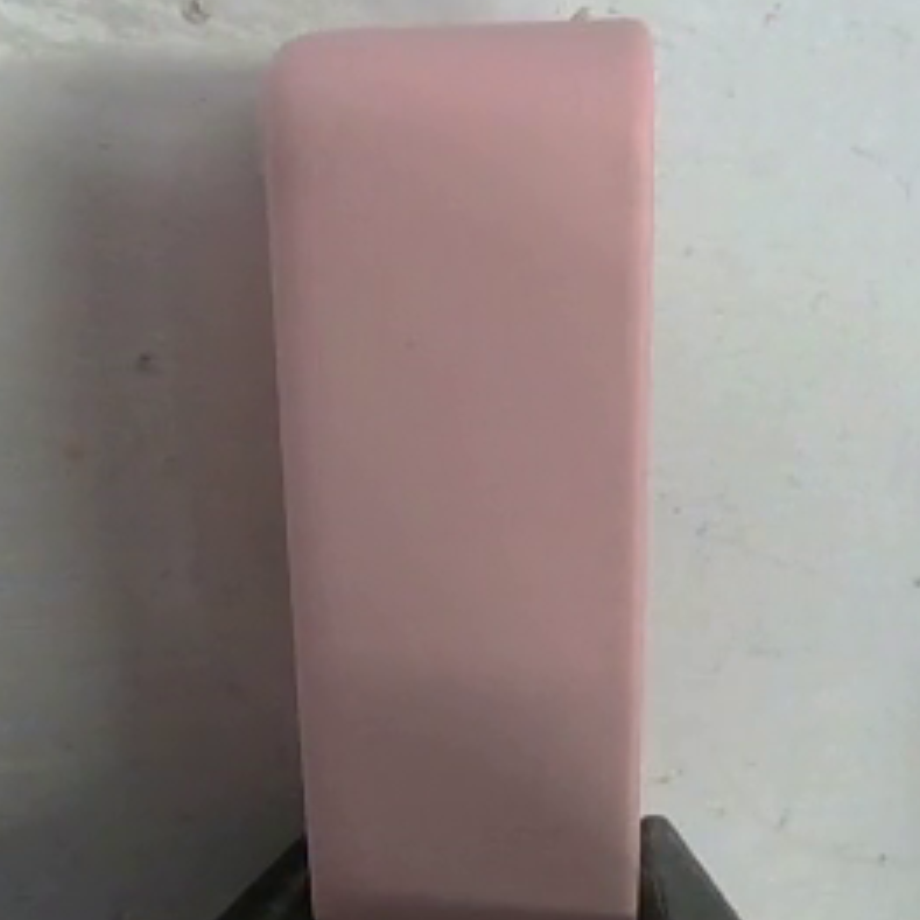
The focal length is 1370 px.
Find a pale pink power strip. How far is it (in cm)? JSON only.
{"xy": [460, 173], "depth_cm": 9.1}
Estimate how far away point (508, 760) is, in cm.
10.4
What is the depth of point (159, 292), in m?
0.122
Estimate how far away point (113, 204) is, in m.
0.117
